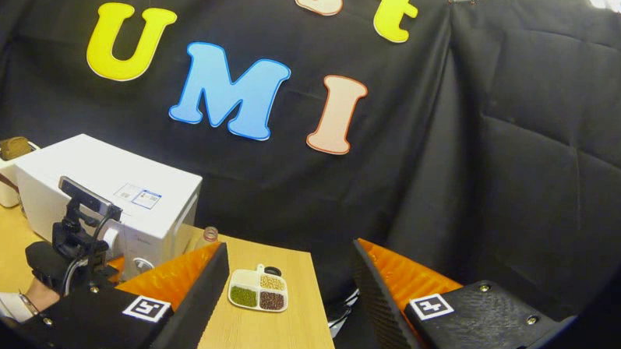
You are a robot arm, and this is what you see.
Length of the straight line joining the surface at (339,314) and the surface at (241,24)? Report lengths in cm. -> It comes to 155.6cm.
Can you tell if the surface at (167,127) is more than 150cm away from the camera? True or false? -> false
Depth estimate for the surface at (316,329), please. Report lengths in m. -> Estimated at 0.506m.
